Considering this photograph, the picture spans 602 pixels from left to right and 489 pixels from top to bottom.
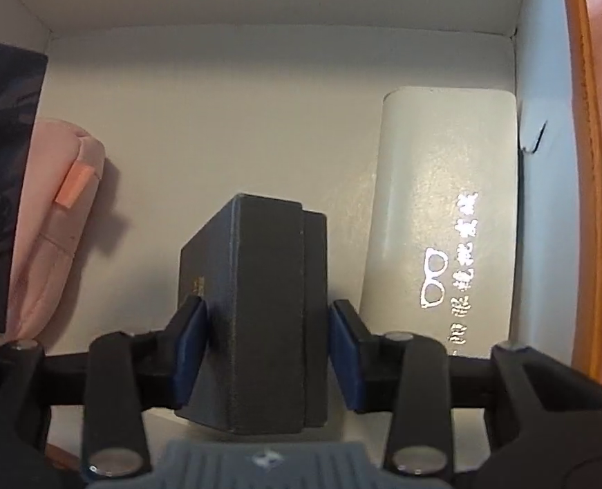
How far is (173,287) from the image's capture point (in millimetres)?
239

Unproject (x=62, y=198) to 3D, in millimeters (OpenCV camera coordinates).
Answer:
(-110, -20, 220)

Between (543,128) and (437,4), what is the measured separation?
0.334ft

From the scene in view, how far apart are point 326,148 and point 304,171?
1.5cm

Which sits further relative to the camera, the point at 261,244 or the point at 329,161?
the point at 329,161

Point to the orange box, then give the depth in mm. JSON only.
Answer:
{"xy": [579, 14], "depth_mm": 112}

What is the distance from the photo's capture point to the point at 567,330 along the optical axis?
112 mm

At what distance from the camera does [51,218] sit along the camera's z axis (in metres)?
0.222

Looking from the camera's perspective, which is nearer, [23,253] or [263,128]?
[23,253]

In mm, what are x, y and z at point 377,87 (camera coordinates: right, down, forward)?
(38, -76, 243)

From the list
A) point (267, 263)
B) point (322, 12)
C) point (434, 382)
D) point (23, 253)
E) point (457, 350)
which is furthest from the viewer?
point (322, 12)

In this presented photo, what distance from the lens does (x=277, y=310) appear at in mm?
140

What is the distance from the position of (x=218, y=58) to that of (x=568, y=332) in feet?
0.742

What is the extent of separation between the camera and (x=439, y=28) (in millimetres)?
242

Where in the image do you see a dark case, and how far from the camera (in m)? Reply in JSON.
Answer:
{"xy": [257, 297], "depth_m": 0.139}

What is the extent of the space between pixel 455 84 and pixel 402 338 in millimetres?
168

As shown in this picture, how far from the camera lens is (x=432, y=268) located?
187mm

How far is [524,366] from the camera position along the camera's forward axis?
0.086m

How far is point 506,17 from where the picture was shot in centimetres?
21.9
